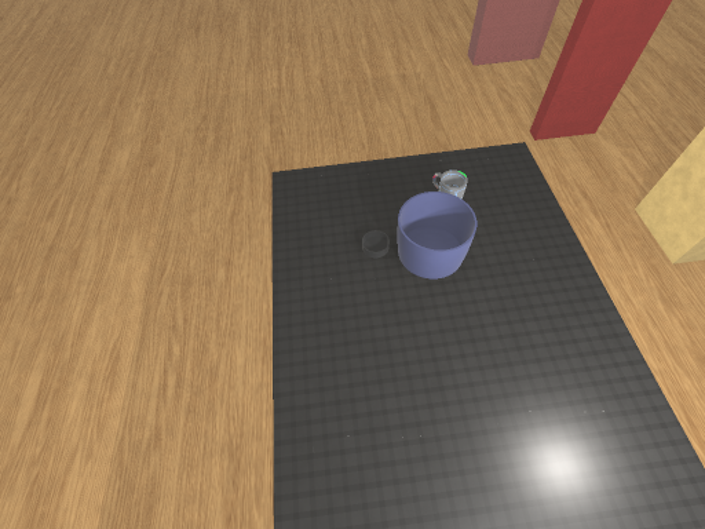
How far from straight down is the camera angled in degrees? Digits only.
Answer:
33
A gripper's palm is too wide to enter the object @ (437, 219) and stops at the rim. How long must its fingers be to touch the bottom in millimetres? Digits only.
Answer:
123
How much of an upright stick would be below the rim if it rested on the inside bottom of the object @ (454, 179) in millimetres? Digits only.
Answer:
69
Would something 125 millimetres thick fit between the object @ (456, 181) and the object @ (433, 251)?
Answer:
No
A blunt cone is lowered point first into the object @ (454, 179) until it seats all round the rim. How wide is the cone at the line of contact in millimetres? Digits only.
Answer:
62
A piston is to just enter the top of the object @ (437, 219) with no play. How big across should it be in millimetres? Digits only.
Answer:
172
